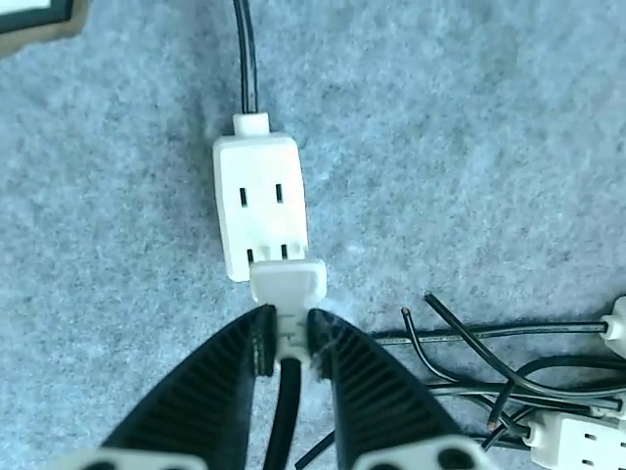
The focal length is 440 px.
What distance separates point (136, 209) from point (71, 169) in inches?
0.92

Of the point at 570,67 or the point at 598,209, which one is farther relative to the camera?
the point at 598,209

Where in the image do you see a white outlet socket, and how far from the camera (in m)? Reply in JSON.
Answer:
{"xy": [260, 201], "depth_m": 0.144}

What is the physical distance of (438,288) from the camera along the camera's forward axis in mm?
190

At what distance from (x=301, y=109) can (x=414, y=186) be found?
0.053 metres

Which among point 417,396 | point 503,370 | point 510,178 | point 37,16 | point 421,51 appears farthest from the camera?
point 503,370

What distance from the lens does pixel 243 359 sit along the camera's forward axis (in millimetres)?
104

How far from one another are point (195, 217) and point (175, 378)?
0.253ft

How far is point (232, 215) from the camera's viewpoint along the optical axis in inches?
5.64

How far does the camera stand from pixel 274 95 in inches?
5.97

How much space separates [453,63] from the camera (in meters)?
0.159

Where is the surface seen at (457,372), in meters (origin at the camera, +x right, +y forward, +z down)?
(0.062, 0.208, 0.064)

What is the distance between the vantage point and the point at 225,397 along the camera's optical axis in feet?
0.301

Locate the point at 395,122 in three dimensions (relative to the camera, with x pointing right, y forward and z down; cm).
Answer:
(2.6, 16.3, -4.2)

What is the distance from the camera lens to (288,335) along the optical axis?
12.3cm

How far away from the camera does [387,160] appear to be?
0.167 meters

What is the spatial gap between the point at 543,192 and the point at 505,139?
0.030 meters

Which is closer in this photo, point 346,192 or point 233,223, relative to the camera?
point 233,223
